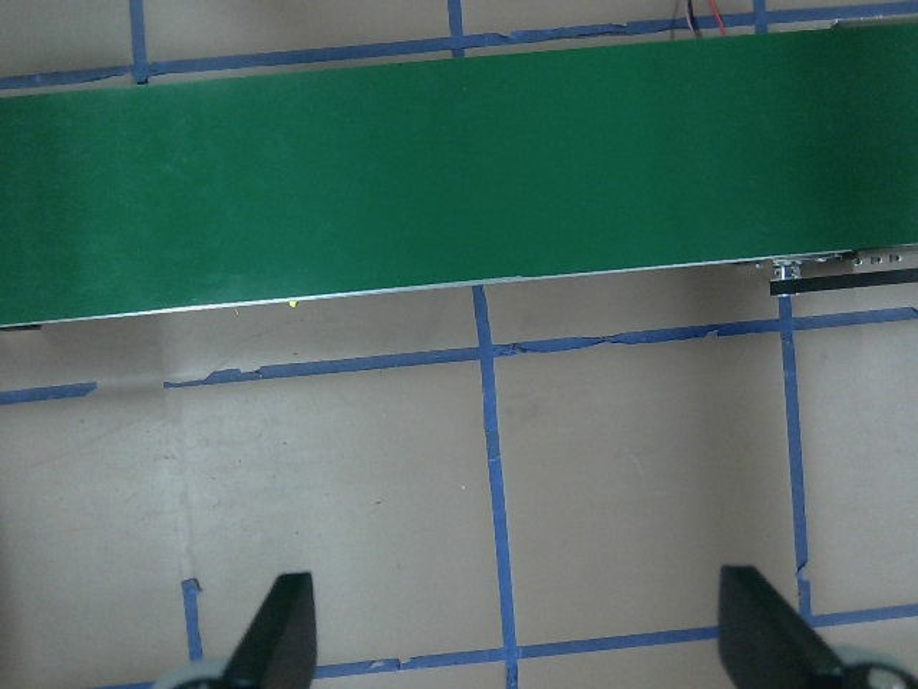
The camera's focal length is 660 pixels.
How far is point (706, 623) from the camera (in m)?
0.534
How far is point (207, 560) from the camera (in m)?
0.523
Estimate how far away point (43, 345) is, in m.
0.514
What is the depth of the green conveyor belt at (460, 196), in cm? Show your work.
True span ≈ 14.7 cm
Edge pixels: (448, 60), (468, 280)
Span in the image = √((468 − 448)² + (280 − 60)²) = 221 px
Depth = focal length × true span / span in the image = 660 × 14.7 / 221 = 43.9 cm
